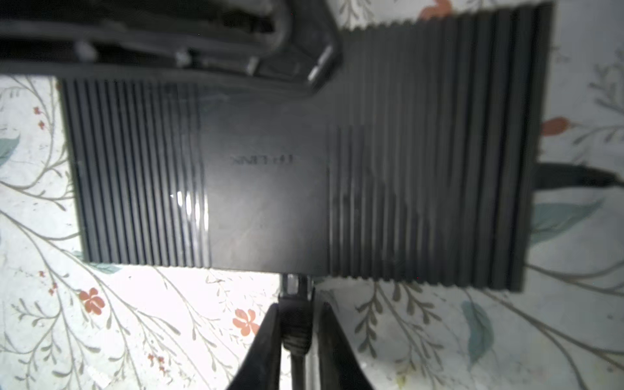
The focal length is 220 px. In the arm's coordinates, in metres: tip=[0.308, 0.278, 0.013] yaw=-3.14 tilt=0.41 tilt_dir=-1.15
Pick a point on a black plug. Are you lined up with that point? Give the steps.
Black plug: pixel (296, 321)
Where the gripper would land: (298, 315)
Error right in the picture ~ 0.002 m
Error up in the picture ~ 0.007 m, after correcting for the viewing angle (in raw pixels, the point is below the landing spot)
Picture right, in the arm's axes = (cos(yaw), sin(yaw)) = (cos(-3.14), sin(-3.14)) = (-1.000, -0.002)
Picture up, in the arm's axes = (-sin(yaw), cos(yaw)) = (0.002, -1.000)
Move = error right * picture right + error up * picture up = 0.002 * (-1.000, -0.002) + 0.007 * (0.002, -1.000) = (-0.002, -0.007) m
New position = tip + move = (0.308, 0.278) + (-0.002, -0.007) = (0.306, 0.271) m
Length of the move = sqrt((-0.002)**2 + (-0.007)**2) = 0.007 m
Lined up (within 0.02 m)? 0.007 < 0.02, so yes
